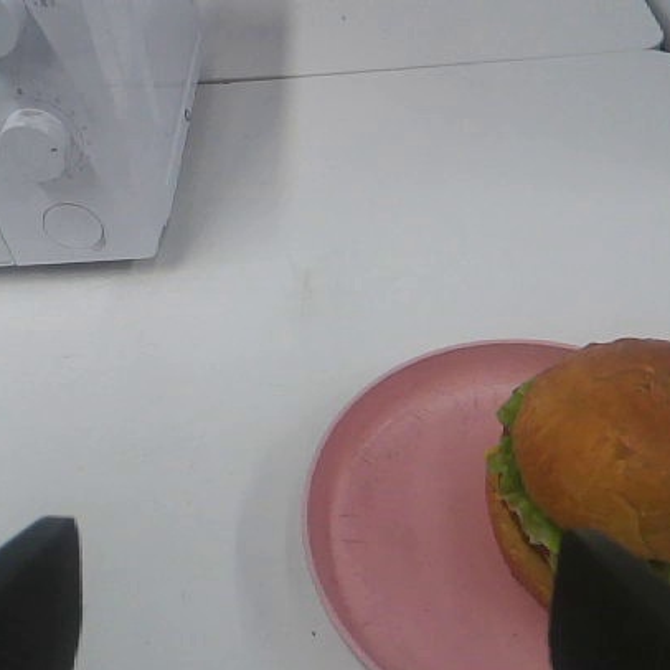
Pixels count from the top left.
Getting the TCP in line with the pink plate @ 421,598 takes 0.047 meters right and 0.159 meters down.
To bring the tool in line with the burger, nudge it right.
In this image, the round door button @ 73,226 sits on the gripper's left.
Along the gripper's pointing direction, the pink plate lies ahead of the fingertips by 0.209 meters.
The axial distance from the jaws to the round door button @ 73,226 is 0.408 meters.
